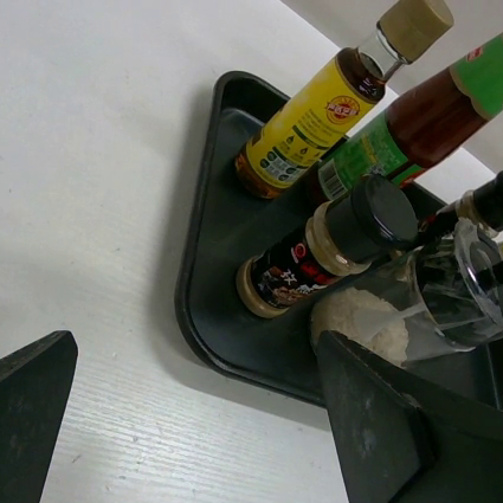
To bring the tool in line with the tray located at (x=269, y=354), nudge it right.
Measured against the claw, the brown-capped yellow bottle located at (x=348, y=88) lies right.
The brown-capped yellow bottle located at (x=348, y=88) is at a depth of 26cm.
Taken left-right from the claw, the black-capped spice bottle located at (x=350, y=231) is located 7cm to the right.
